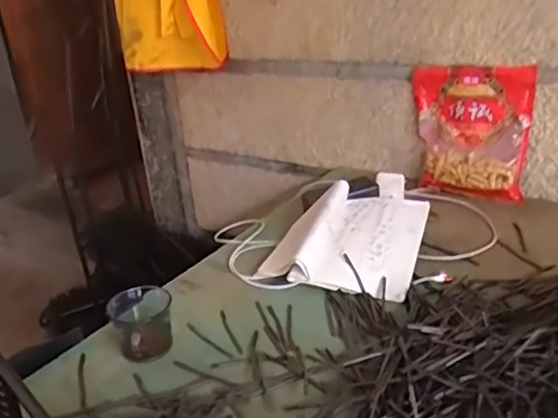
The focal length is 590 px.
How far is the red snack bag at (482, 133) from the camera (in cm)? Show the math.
Edges: (474, 65), (474, 194)
Real span ≈ 22.6 cm
Span in pixels = 194 − 65 = 129 px
Distance from the camera = focal length × real span / span in pixels = 590 × 22.6 / 129 = 103.4 cm
